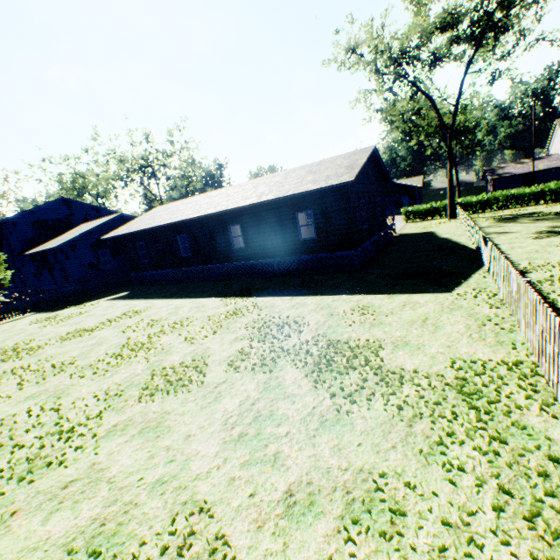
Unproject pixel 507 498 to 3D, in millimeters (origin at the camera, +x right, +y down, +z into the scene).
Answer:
(2503, 2397, 3074)

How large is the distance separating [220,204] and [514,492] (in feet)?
59.7

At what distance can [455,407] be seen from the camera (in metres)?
4.47

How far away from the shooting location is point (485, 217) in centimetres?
2675

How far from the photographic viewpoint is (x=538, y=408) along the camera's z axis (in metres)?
4.08

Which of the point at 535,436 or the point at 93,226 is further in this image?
the point at 93,226

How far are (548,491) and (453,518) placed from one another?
3.56ft

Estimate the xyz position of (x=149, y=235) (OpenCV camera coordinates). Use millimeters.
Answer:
(-10490, -3543, 22453)

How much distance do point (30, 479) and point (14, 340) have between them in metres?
12.7

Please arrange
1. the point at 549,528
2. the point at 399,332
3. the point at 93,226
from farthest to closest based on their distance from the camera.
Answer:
the point at 93,226
the point at 399,332
the point at 549,528

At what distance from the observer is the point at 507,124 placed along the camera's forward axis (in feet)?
237

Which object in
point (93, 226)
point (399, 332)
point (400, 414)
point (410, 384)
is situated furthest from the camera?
point (93, 226)

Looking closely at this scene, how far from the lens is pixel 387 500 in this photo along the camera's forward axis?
10.8 ft

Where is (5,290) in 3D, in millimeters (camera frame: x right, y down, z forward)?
(-33340, 1223, 34031)

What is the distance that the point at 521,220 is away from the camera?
21.0 m

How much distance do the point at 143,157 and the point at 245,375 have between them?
1932 inches

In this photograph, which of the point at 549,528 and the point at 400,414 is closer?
the point at 549,528

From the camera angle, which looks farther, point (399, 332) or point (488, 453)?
point (399, 332)

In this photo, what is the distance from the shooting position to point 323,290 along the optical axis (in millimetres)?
12484

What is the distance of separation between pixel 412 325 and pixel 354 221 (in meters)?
8.42

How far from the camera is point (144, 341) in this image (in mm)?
10148

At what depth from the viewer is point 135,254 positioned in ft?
78.7

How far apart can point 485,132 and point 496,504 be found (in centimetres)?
10185
